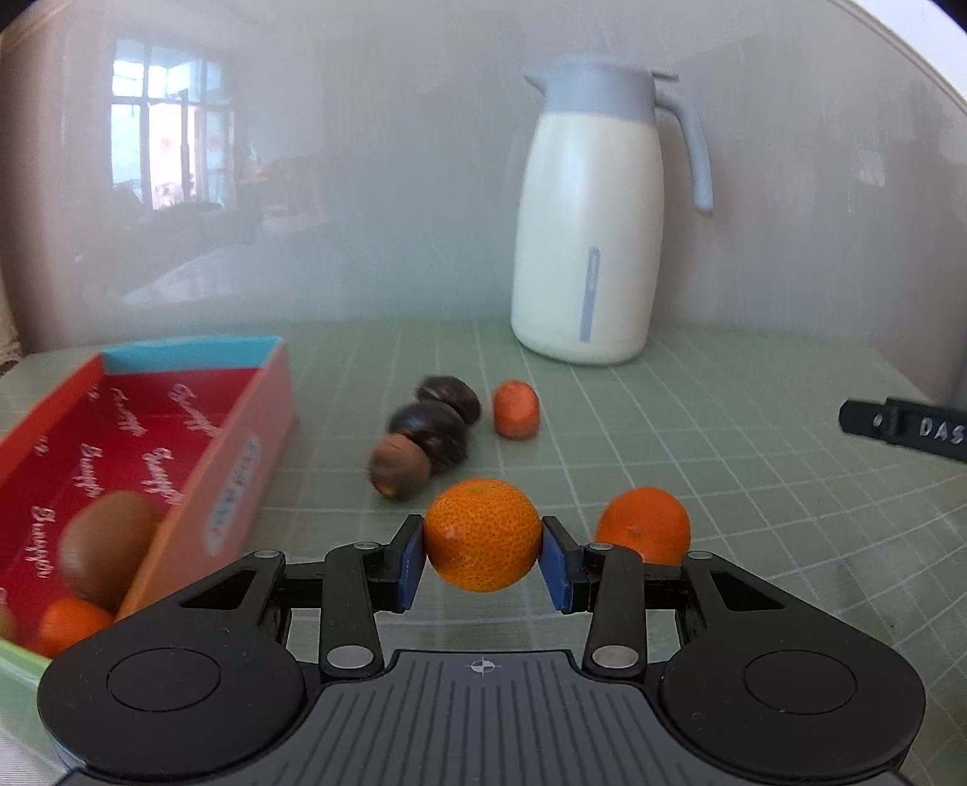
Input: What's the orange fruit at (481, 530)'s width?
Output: 34 millimetres
